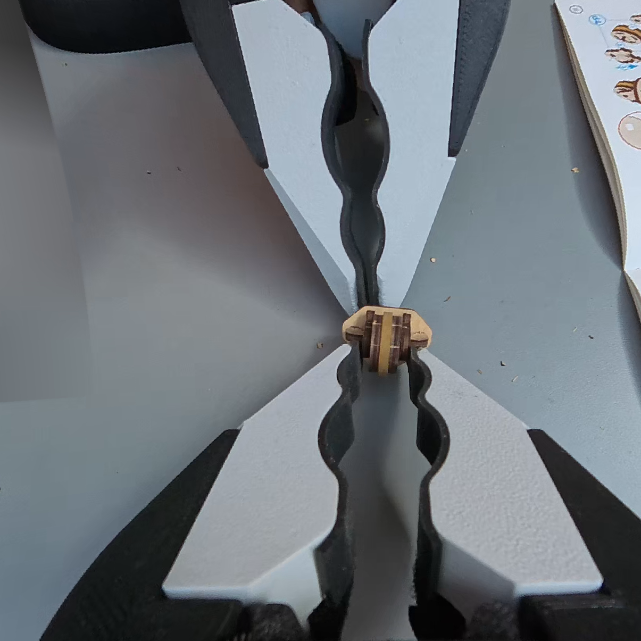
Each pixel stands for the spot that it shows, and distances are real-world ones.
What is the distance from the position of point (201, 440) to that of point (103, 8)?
0.21 metres

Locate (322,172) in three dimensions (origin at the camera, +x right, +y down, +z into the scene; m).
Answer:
(0.002, -0.045, 0.144)

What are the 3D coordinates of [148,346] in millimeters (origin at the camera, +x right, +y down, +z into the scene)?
(-67, 13, 187)

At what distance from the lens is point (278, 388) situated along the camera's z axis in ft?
0.56

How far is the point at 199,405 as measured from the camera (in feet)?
0.57

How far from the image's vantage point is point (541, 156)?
18.9 centimetres

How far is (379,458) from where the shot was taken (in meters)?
0.15

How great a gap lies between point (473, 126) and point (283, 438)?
0.18 m

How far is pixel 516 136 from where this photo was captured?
0.639 ft

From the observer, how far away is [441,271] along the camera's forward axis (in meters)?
0.18

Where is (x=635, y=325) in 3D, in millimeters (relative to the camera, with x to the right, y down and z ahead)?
(123, 2, 151)

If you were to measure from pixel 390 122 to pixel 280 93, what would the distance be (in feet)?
0.11

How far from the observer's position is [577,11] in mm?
214

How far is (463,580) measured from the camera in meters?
0.06

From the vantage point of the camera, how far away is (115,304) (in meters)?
0.20
